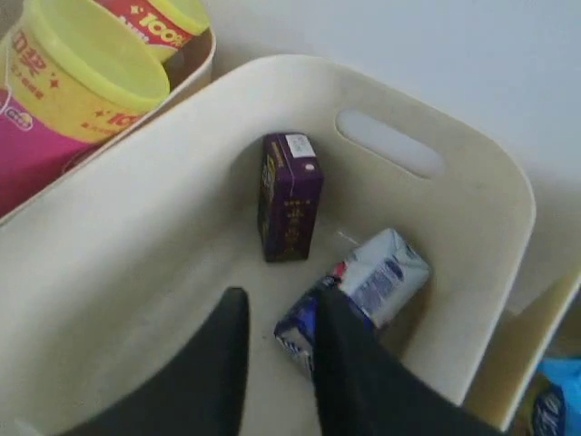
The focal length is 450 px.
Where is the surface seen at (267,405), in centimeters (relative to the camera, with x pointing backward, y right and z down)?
(-26.9, -1.3, 12.3)

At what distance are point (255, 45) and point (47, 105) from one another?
0.473ft

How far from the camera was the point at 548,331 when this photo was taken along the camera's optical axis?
0.174m

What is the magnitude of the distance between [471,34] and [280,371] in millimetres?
221

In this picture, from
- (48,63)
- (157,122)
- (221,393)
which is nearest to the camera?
(221,393)

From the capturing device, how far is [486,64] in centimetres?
23.3

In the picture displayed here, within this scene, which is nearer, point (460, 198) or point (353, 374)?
point (353, 374)

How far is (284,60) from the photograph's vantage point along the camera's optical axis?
26.0 cm

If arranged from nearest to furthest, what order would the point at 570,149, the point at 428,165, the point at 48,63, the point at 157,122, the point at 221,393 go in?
the point at 221,393
the point at 48,63
the point at 157,122
the point at 570,149
the point at 428,165

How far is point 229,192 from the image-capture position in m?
0.309

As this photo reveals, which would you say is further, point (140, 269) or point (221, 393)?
point (140, 269)

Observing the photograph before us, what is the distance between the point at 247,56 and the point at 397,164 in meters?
0.123

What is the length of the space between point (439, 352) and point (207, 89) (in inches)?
6.65

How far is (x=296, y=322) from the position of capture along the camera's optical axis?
268 mm

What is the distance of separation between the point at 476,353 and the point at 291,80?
0.589 feet

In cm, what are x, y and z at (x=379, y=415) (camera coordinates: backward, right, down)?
(-6.4, 1.3, 3.1)

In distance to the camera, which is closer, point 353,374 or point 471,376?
point 353,374

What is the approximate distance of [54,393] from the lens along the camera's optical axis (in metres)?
0.240

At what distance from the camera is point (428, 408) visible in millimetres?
67

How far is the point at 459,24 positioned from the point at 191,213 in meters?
0.185

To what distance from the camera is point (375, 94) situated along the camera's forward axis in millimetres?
267

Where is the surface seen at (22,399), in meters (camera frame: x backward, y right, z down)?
(-0.218, -0.129, 0.097)

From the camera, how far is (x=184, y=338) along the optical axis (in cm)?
28.7
